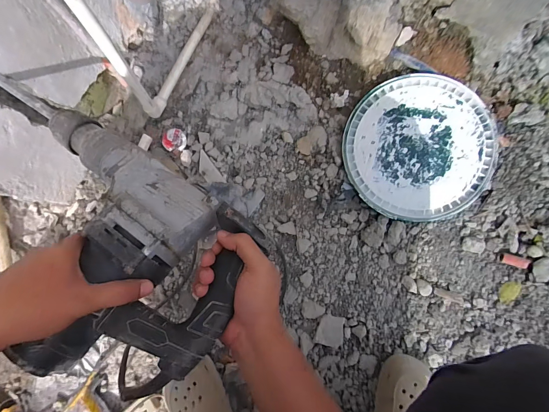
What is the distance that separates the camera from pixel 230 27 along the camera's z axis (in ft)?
2.193

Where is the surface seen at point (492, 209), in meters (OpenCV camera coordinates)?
(0.454, 0.007, 0.627)

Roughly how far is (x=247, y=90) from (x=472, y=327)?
2.235 ft

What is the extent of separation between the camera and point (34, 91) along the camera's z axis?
0.499m

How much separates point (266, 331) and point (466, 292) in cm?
51.1

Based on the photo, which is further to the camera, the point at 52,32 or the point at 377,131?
the point at 377,131

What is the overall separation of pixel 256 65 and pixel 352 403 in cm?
73.3

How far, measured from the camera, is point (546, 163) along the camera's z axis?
0.610 meters

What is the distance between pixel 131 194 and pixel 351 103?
0.516 meters

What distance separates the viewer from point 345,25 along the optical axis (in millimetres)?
613

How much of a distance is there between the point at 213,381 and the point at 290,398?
361 millimetres

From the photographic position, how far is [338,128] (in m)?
0.666

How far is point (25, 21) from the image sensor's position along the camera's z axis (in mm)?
438

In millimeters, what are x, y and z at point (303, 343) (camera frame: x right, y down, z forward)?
(58, 277, 607)

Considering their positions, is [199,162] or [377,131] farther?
[199,162]

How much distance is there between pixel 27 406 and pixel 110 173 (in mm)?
634

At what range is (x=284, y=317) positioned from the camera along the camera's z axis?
63.0cm

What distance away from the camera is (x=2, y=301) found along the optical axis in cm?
24.4

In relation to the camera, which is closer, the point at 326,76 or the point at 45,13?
the point at 45,13

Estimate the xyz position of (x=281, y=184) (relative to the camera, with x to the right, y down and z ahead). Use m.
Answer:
(0.016, -0.048, 0.679)

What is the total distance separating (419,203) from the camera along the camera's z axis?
2.033 feet
